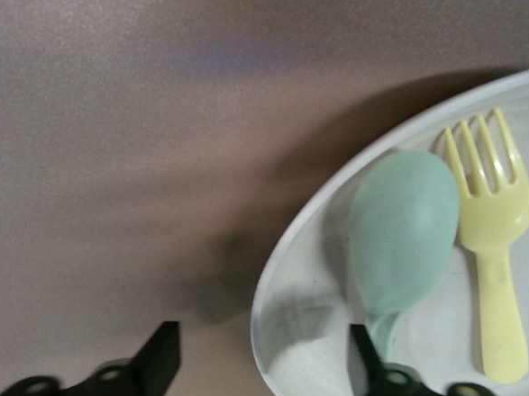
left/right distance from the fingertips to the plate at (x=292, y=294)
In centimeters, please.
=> 1.3 centimeters right.
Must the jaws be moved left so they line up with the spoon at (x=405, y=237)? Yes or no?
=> No.
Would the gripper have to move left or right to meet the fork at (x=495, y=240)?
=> Right.
